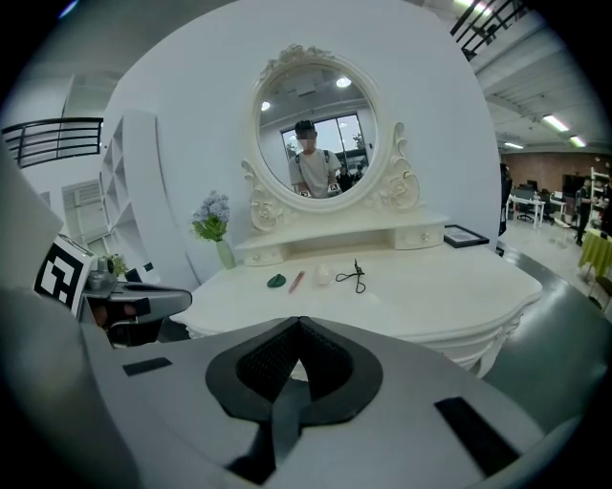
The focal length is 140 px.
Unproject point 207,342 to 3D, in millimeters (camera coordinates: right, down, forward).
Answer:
(-52, 53, 62)

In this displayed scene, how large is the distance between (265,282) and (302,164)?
17.69 inches

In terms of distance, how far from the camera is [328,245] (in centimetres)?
56.5

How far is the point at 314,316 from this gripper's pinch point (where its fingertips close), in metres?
0.170

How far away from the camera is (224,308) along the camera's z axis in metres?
0.328

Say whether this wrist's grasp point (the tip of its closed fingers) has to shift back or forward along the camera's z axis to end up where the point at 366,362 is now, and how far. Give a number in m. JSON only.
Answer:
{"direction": "back", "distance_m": 0.055}

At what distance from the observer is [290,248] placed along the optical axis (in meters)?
0.594

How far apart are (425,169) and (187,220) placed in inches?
47.02

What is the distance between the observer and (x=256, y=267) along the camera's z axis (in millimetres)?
533

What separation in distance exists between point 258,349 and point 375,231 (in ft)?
1.756

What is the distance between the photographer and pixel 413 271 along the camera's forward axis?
29.1 cm

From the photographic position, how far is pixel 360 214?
0.502 m

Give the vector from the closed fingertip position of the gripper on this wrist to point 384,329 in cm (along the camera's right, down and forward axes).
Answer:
(13.4, 7.6, 8.3)

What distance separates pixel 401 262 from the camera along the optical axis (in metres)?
0.344

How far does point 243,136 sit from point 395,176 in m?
0.606

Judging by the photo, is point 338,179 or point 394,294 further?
point 338,179

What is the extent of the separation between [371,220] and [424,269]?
23.8 cm

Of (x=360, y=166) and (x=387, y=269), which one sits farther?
(x=360, y=166)

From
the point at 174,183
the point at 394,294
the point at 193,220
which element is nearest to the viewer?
the point at 394,294

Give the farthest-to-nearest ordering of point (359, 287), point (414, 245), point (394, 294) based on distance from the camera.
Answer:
point (414, 245) > point (359, 287) > point (394, 294)

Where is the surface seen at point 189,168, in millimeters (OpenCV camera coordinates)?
(-619, -425, 618)

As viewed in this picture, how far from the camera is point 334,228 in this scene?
45.9 cm

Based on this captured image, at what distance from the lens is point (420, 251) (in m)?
0.364

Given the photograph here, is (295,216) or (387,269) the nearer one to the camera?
(387,269)

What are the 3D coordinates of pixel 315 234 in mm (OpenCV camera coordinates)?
(38, -36, 451)

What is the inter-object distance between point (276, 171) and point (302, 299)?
0.491m

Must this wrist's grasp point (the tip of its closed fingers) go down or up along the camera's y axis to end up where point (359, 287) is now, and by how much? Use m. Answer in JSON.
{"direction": "down", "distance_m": 0.038}
